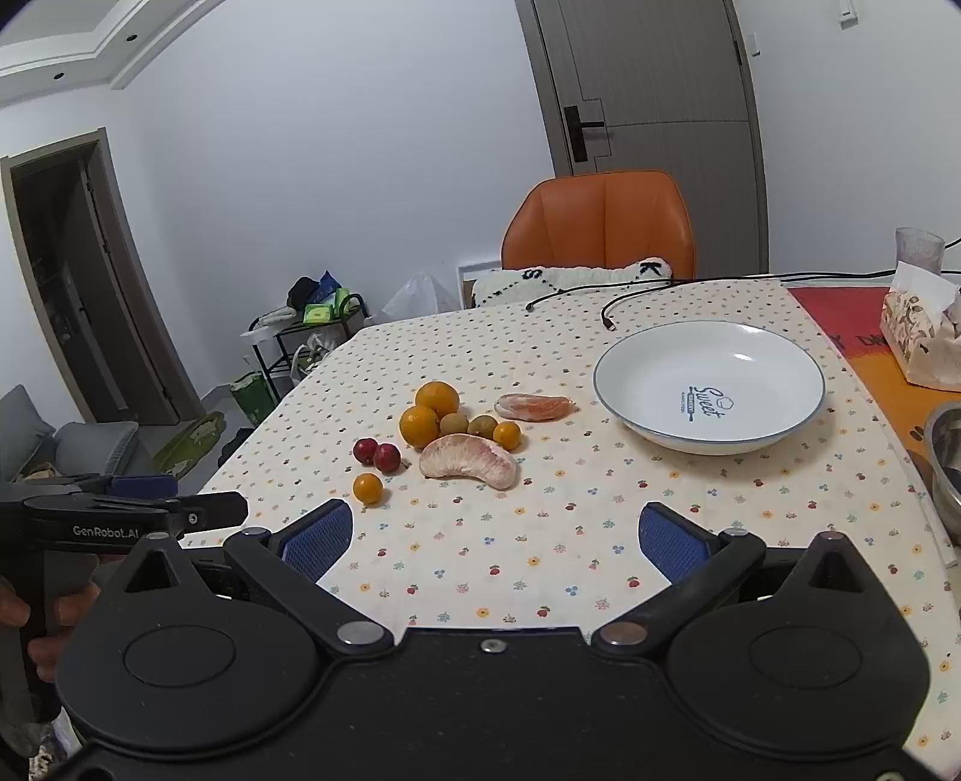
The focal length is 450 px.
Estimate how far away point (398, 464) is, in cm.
39.5
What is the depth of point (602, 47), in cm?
133.2
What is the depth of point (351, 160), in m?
1.765
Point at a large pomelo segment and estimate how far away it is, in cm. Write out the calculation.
Position in the image: (470, 461)
Edge pixels: (466, 478), (474, 435)
Apparent size = sqrt((474 - 466)^2 + (478 - 435)^2) = 44 px
Real size: about 3.7 cm
Distance from the camera = focal length * real size / apparent size = 450 * 3.7 / 44 = 37.8 cm
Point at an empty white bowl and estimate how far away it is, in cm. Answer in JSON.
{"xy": [709, 384], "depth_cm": 39.4}
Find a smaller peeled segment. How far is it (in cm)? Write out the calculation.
Position in the image: (534, 407)
Edge pixels: (494, 405), (573, 410)
Apparent size = sqrt((573 - 494)^2 + (410 - 405)^2) = 79 px
Real size: about 7.6 cm
Distance from the camera = focal length * real size / apparent size = 450 * 7.6 / 79 = 43.3 cm
